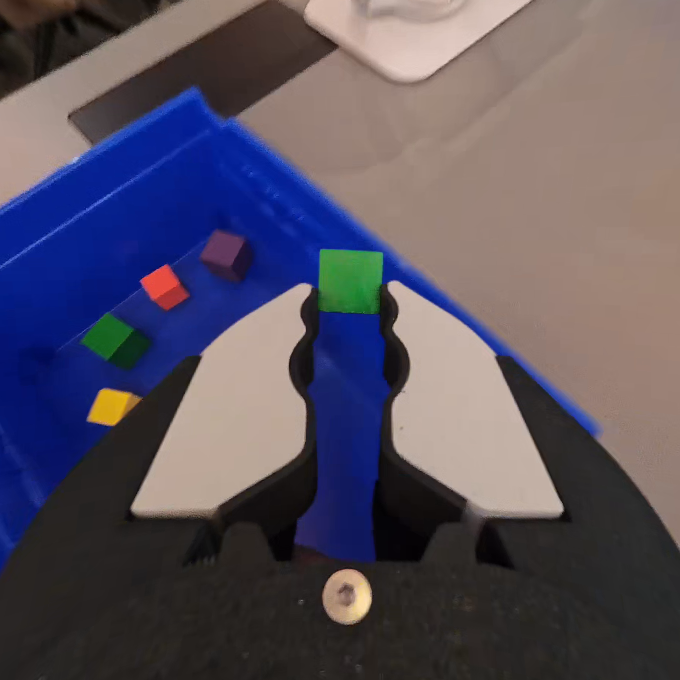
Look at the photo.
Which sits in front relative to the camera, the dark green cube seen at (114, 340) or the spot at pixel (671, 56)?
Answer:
The dark green cube seen at (114, 340).
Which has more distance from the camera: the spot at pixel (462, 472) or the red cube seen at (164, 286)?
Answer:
The red cube seen at (164, 286).
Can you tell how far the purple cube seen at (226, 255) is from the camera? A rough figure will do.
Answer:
28 centimeters.
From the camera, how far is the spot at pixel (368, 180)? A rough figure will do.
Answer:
33 centimeters.
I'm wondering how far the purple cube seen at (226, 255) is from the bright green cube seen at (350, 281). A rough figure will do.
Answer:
18 centimeters.
